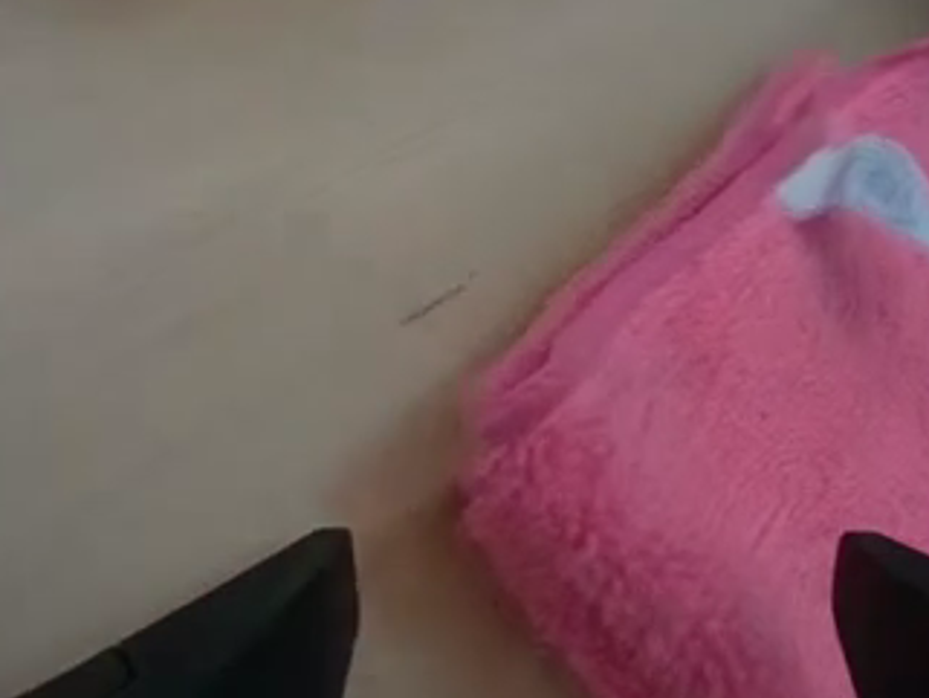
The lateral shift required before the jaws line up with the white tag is 5.4 centimeters to the right.
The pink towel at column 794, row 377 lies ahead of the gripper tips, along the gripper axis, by 5.0 centimeters.
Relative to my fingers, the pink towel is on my right.
